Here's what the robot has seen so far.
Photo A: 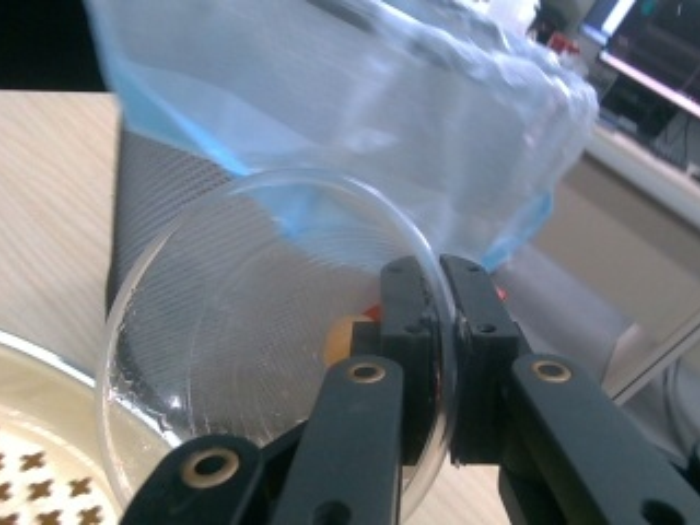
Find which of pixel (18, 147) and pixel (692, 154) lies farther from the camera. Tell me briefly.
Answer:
Pixel (692, 154) is farther.
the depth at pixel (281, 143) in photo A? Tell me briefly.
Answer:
The camera is 15.7 cm from pixel (281, 143) in photo A.
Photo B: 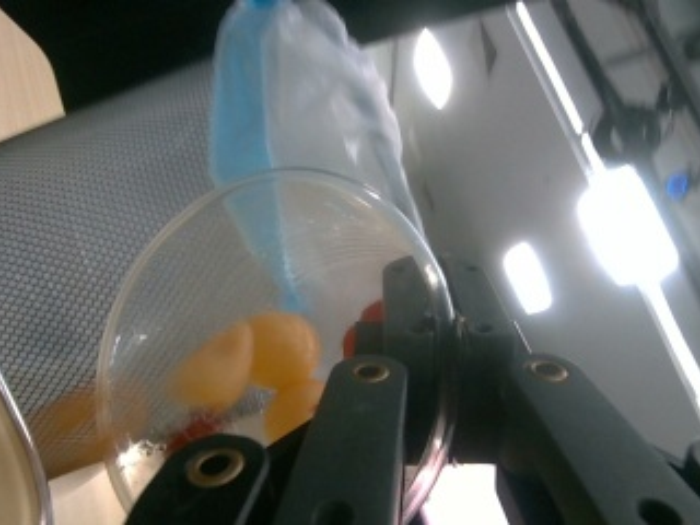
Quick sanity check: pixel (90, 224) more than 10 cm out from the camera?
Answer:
yes
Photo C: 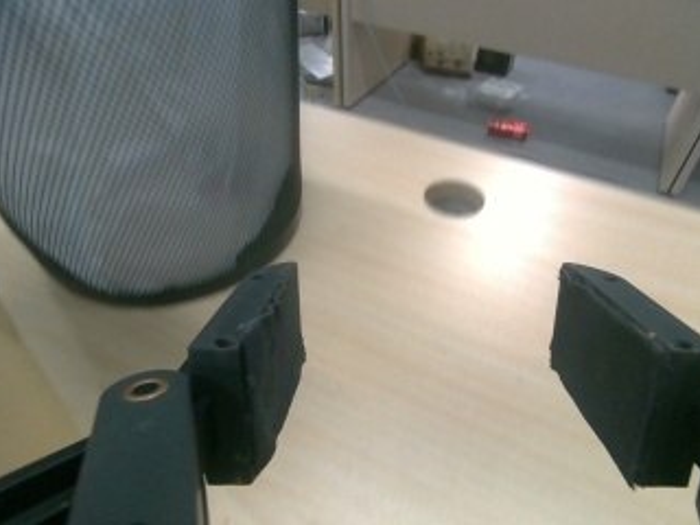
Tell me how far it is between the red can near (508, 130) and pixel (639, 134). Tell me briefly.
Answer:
Looks like 50.7 cm.
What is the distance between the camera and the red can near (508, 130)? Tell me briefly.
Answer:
166.6 cm, roughly.
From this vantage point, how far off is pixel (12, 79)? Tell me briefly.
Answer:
About 20.1 cm from the camera.
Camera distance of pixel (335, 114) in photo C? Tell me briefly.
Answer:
Maybe 48.8 cm.
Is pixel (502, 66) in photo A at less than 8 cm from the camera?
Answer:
no
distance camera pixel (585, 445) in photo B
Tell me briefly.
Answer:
Looks like 5.4 cm.
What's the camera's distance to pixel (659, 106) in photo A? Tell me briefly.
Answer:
It's about 157.0 cm away.
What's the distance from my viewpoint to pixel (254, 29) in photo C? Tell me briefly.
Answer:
Its depth is about 23.7 cm.
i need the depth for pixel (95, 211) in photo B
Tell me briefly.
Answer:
Pixel (95, 211) in photo B sits about 20.9 cm away.
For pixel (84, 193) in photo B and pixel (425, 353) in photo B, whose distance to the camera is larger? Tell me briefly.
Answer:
Pixel (84, 193) in photo B is the farther one.
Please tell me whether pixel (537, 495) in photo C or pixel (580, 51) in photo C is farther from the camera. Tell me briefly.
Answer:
That would be pixel (580, 51) in photo C.
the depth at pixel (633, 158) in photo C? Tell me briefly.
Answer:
Estimated at 156.9 cm.
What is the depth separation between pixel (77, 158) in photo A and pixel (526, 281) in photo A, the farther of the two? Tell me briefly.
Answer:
Pixel (526, 281) in photo A is farther by 153.1 cm.
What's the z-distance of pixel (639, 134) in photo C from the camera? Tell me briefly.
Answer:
About 168.2 cm from the camera.
